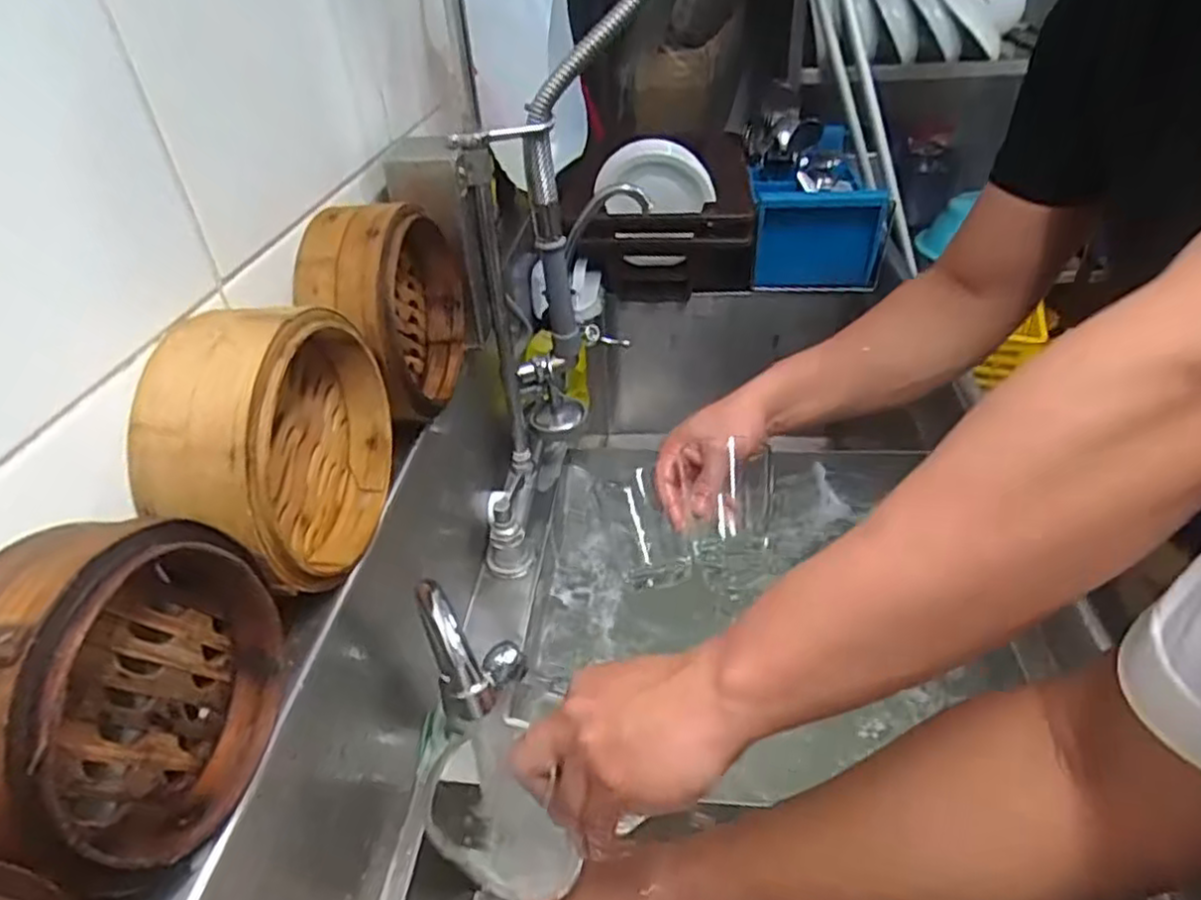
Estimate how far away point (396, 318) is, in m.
0.525
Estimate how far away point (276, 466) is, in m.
0.391
